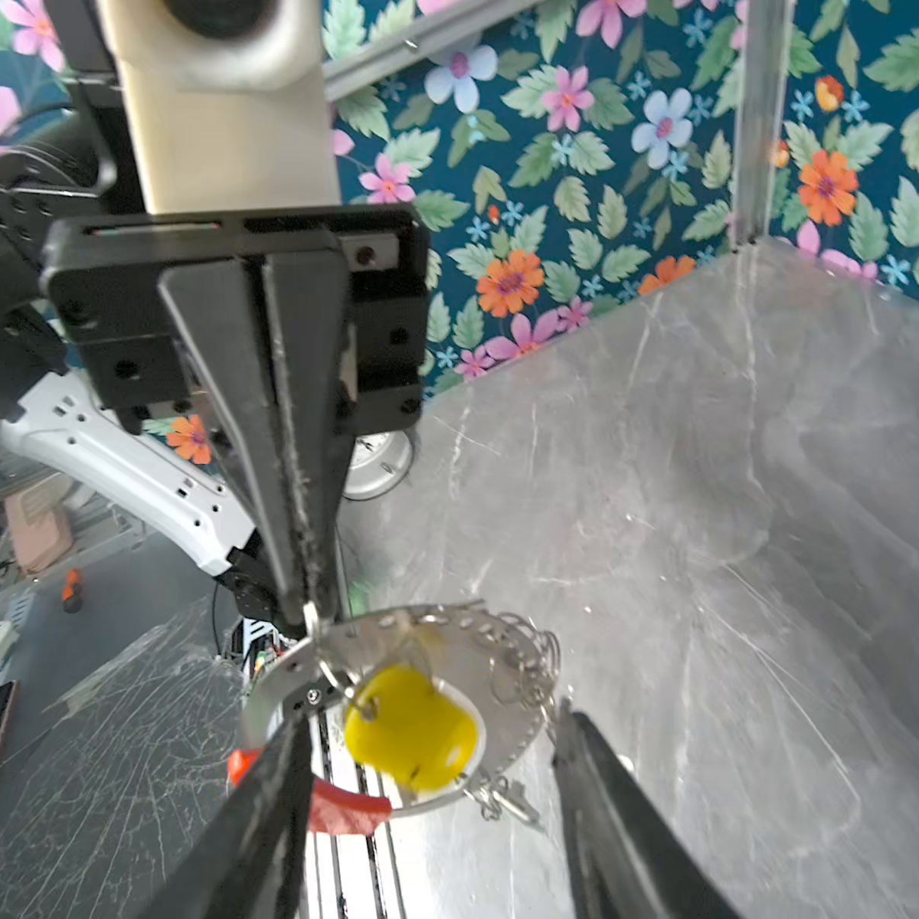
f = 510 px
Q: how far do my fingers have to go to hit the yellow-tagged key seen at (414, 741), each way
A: left by 0.3cm, down by 1.6cm, forward by 1.1cm
